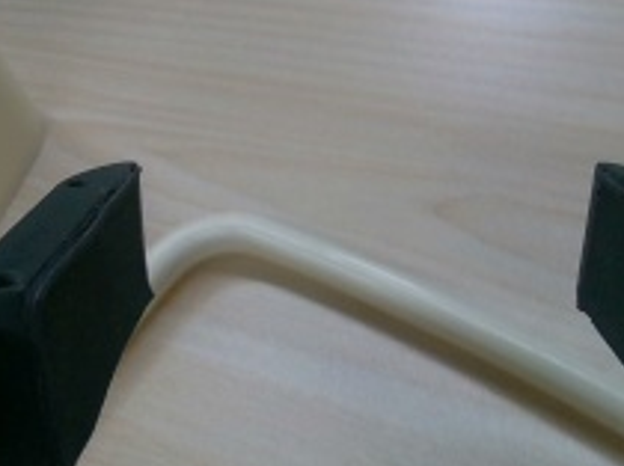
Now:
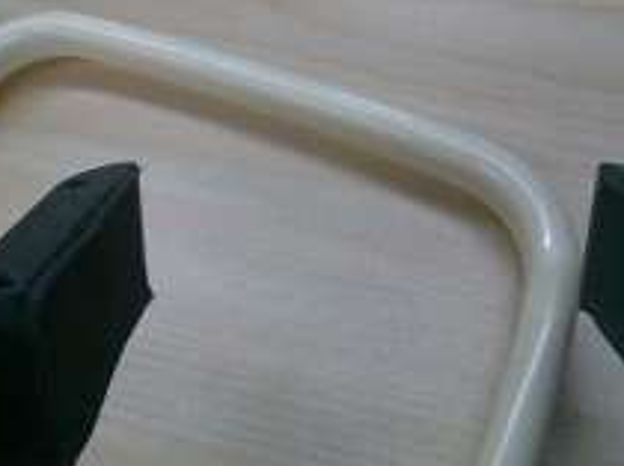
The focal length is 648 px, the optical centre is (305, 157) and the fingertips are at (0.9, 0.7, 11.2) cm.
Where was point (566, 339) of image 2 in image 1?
out of view
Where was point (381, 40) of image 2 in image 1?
[543, 262]
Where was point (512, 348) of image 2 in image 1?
out of view
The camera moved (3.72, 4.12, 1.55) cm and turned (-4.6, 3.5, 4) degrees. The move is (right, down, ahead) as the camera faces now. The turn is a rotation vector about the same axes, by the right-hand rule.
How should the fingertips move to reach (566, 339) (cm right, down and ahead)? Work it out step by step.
Match in image 1: out of view, so can't triangulate
Depth ≈ 12.1 cm
Right of the camera = (x − centre x) × depth / focal length = (566 − 305) × 12.1 / 648 = 4.9 cm
Down from the camera = (y − centre y) × depth / focal length = (339 − 157) × 12.1 / 648 = 3.4 cm
From the fingertips = (right, down, depth) − fingertips = (4.9, 3.4, 12.1) − (0.9, 0.7, 11.2) = (4.0, 2.7, 0.9) cm
Would the fingertips close on that exact spot? no
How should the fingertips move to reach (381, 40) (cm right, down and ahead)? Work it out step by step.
Match in image 1: (543, 262)
Lens distortion: small
Without the rotation = (543, 262) rotated by (4.6, -3.5, -4) degrees = (502, 193)
Parallax in y = 193 − 40 = 153 px
Pixels from centre = 193 − 157 = 36 px
Depth = (focal length × move down − pixels from centre × move ahead) / parallax = (648 × 4.12 − 36 × 1.55) / 153 = (2669.76 − 55.8) / 153 = 2613.96 / 153 = 17.1 cm
Right of the camera = (x − centre x) × depth / focal length = (381 − 305) × 17.1 / 648 = 2.0 cm
Down from the camera = (y − centre y) × depth / focal length = (40 − 157) × 17.1 / 648 = -3.1 cm
From the fingertips = (right, down, depth) − fingertips = (2.0, -3.1, 17.1) − (0.9, 0.7, 11.2) = (1.1, -3.8, 5.9) cm
Would the fingertips close on that exact spot? no
